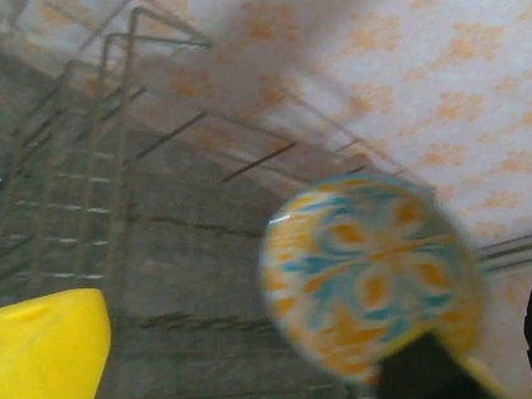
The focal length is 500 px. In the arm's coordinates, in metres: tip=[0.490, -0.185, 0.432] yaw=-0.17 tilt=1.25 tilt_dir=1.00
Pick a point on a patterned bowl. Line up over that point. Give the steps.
Patterned bowl: at (364, 263)
Spot straight below the gripper: left of the picture
Offset right in the picture ≈ 0.167 m
Offset up in the picture ≈ 0.083 m
Picture right, in the arm's axes = (cos(yaw), sin(yaw)) = (cos(-0.17), sin(-0.17)) = (0.986, -0.169)
Picture up, in the arm's axes = (-sin(yaw), cos(yaw)) = (0.169, 0.986)
Move = offset right × picture right + offset up × picture up = 0.167 × (0.986, -0.169) + 0.083 × (0.169, 0.986) = (0.179, 0.054) m
Target = tip + move = (0.490, -0.185) + (0.179, 0.054) = (0.669, -0.131) m
Length of the move = √(0.179² + 0.054²) = 0.187 m
Lined up before moving (within 0.02 m)? 0.187 ≥ 0.02, so no
